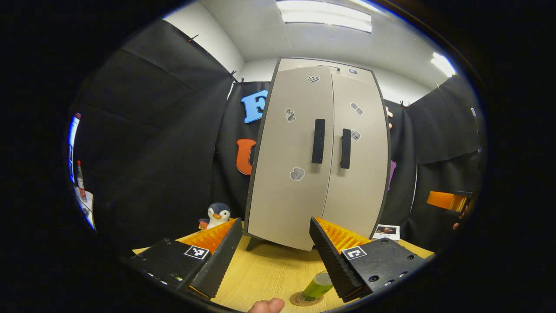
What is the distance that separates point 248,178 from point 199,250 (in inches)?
35.34

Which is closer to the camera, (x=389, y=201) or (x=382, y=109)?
(x=382, y=109)

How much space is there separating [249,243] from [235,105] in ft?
3.611

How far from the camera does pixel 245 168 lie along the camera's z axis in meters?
0.937

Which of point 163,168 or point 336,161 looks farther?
point 163,168

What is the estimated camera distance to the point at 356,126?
1.232ft

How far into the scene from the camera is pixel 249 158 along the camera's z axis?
0.957 metres

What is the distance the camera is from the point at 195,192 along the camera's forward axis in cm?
76.6

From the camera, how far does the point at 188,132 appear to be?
703mm

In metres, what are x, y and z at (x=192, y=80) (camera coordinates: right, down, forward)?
(-0.544, -0.564, 0.623)

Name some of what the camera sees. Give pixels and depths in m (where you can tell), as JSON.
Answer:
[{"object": "upright cabinet", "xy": [316, 157]}, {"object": "light wooden table", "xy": [269, 269]}, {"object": "green bottle", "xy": [317, 286]}, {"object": "small plush penguin", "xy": [216, 215], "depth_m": 0.499}, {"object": "round cork coaster", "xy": [299, 300]}]

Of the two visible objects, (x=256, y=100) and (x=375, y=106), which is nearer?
(x=375, y=106)

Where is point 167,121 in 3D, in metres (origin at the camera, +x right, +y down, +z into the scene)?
(-0.600, -0.227, 0.553)

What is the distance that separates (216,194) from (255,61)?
83.32 inches

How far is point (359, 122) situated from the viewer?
0.377m

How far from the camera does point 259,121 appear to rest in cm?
103.2

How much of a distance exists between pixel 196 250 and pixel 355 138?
447 mm

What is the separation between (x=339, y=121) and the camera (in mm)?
380
